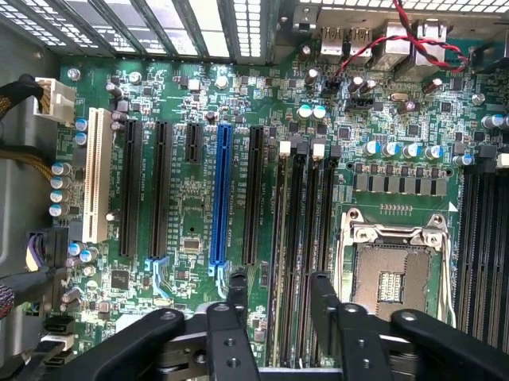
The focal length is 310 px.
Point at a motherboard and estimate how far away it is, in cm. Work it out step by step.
Location: (281, 174)
Opposite edges: (55, 190), (459, 216)
Span in pixels = √((459 - 55)² + (216 - 190)²) = 405 px
Physical span ≈ 26.9 cm
Depth = focal length · physical span / span in pixels = 310 · 26.9 / 405 = 20.6 cm
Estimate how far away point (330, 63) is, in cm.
20.6
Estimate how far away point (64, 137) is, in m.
0.210
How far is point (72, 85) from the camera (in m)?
0.210
